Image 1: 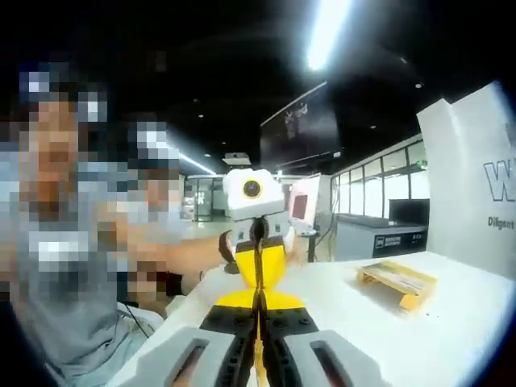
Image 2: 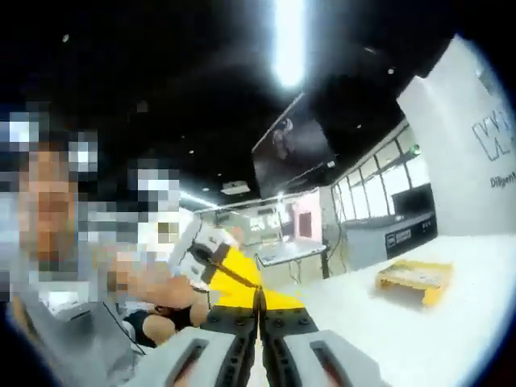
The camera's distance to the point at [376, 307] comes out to 30.1 cm.
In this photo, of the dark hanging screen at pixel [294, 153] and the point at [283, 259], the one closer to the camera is the point at [283, 259].
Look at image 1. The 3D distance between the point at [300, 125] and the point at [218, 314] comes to 79.8 cm.
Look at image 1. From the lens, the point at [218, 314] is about 7.1 cm away.
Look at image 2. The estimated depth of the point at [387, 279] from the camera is 35.7 cm.
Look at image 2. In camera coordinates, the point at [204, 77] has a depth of 146.9 cm.
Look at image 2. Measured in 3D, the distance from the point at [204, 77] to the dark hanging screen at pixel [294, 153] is 171.1 cm.
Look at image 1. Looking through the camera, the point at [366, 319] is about 26.0 cm away.
